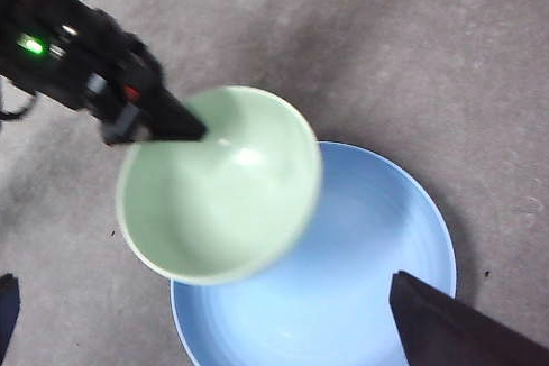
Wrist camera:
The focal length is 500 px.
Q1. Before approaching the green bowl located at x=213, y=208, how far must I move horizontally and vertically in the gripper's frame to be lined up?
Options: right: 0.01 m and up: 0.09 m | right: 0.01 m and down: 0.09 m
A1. right: 0.01 m and down: 0.09 m

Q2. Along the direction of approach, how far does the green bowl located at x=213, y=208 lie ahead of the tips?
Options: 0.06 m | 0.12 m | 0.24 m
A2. 0.24 m

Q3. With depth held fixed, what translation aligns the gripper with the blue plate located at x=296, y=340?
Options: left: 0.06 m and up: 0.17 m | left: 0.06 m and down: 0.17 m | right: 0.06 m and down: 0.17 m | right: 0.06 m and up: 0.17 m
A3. right: 0.06 m and down: 0.17 m

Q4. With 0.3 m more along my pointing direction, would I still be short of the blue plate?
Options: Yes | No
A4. No

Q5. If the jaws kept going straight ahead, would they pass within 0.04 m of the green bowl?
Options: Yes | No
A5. No

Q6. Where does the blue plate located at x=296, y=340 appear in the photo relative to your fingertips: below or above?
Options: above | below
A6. below

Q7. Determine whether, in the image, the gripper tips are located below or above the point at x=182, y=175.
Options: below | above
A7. below

